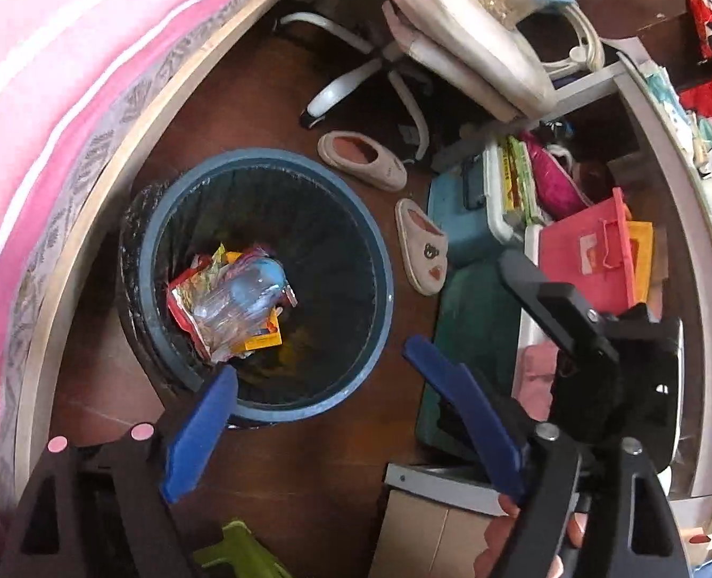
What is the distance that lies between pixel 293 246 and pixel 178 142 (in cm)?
34.7

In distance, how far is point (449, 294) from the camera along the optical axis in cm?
85.5

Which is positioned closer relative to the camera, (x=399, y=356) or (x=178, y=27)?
(x=178, y=27)

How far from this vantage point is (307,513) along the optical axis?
57.0cm

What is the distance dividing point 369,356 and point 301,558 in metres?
0.568

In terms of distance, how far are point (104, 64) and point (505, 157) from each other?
834 mm

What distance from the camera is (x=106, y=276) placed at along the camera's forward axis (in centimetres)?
42.8

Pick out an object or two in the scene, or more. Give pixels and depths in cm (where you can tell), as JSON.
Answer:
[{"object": "clear plastic bottle", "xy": [241, 305]}, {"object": "pink box", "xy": [592, 252], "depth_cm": 48.7}, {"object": "pink striped cover", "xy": [27, 93]}, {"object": "round blue bin", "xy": [383, 305], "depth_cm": 37.9}]

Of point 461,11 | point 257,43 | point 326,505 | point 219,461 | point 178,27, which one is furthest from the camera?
point 257,43

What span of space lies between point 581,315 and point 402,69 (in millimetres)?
914

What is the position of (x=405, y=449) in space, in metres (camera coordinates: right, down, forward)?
(0.126, 0.402, 0.749)

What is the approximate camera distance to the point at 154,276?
0.235 meters

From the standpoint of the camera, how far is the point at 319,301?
470 millimetres

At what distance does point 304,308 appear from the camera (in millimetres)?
495

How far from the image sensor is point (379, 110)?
88.4 centimetres

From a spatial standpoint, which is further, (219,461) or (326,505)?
(326,505)

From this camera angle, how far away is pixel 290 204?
39.5cm

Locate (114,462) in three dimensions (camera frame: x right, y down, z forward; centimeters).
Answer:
(-6.3, 4.7, 6.0)
